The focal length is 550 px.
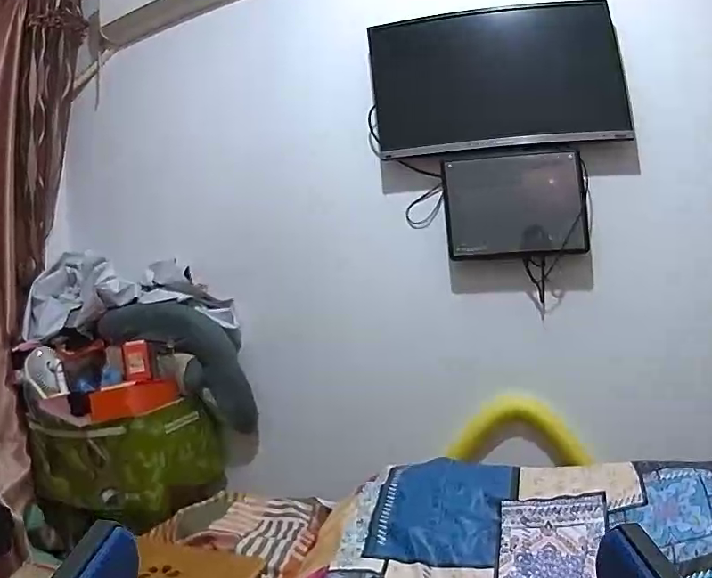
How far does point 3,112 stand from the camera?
172.6 centimetres

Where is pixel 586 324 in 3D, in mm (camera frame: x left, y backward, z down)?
(-654, -1470, 86)

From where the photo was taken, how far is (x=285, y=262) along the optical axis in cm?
177.0

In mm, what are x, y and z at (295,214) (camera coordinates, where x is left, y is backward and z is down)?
(193, -1751, -242)

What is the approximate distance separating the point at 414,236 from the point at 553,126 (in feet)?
1.717

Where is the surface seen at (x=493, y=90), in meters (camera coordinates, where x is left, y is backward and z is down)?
(-0.378, -1.456, -0.571)

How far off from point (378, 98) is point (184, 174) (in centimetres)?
75.9

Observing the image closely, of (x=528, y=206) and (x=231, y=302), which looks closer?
(x=528, y=206)

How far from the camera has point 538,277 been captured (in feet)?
4.958

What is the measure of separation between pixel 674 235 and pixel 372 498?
44.37 inches

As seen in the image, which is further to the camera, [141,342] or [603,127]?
[141,342]

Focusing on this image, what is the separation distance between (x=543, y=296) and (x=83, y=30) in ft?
6.943

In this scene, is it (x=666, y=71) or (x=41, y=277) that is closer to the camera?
(x=666, y=71)

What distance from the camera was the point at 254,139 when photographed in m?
1.788

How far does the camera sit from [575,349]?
1.483 meters

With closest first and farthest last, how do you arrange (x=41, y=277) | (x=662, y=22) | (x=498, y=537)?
(x=498, y=537), (x=662, y=22), (x=41, y=277)

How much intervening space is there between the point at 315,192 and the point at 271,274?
0.995ft

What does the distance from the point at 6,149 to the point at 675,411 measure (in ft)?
8.013

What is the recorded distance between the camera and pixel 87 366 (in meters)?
1.684

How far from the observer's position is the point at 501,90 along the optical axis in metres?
1.449

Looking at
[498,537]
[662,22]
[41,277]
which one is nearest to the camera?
[498,537]

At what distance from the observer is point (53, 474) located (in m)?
1.552

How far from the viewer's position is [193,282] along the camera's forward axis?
1.800 m
